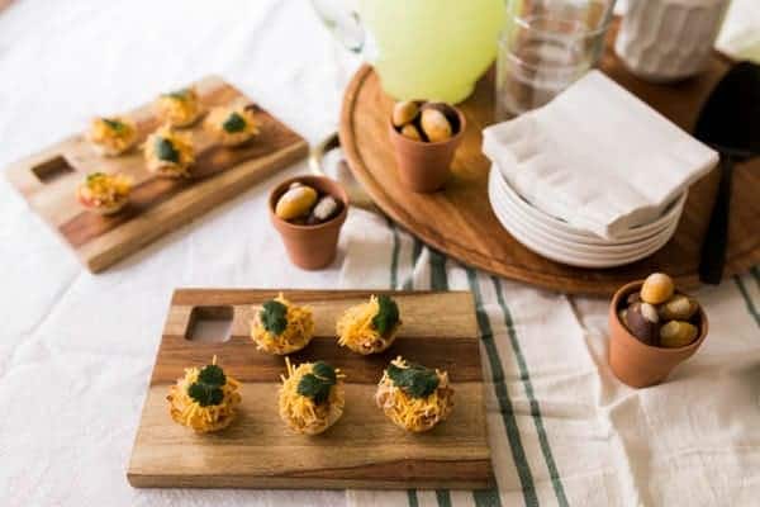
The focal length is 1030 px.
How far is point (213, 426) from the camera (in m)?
0.65
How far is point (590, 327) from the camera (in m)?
0.73
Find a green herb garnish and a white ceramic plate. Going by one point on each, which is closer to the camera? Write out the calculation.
Green herb garnish: pixel (413, 379), depth ≈ 63.7 cm
White ceramic plate: pixel (580, 233), depth ≈ 71.5 cm
Compare the depths: 63.7 < 71.5
Closer to the camera: green herb garnish
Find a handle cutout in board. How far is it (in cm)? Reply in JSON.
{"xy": [210, 325], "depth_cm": 73.5}
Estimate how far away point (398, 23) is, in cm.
79.8
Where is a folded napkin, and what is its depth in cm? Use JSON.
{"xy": [597, 157], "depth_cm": 73.2}
